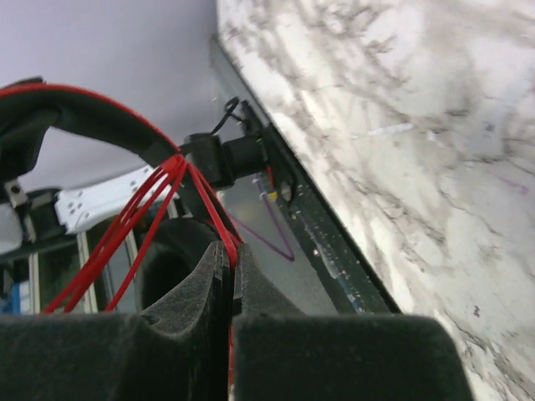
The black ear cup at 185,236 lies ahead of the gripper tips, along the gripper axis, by 4 centimetres.
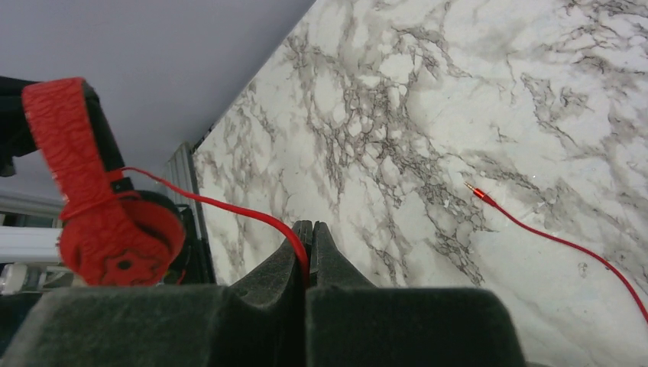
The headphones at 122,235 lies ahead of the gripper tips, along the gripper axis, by 5 centimetres.
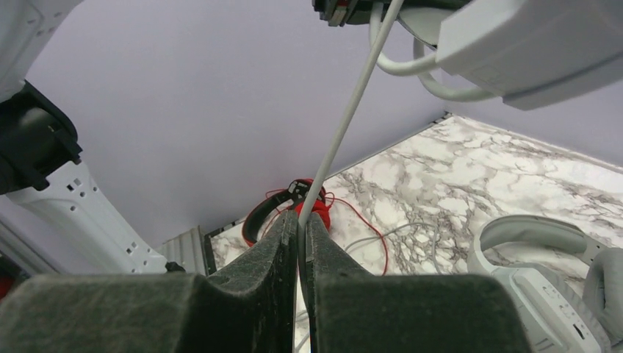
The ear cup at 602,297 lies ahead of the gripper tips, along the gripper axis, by 4 centimetres.
